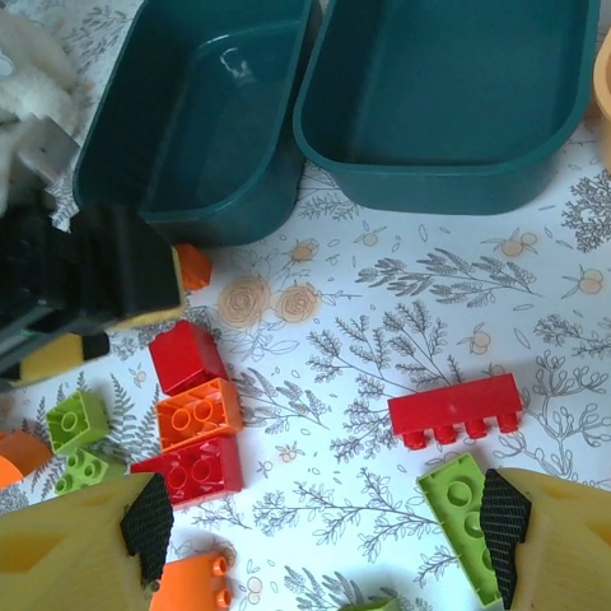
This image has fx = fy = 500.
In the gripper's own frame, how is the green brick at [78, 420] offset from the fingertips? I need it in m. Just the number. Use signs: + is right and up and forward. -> (-0.163, -0.140, 0.201)
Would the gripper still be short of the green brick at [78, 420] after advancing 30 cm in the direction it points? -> No.
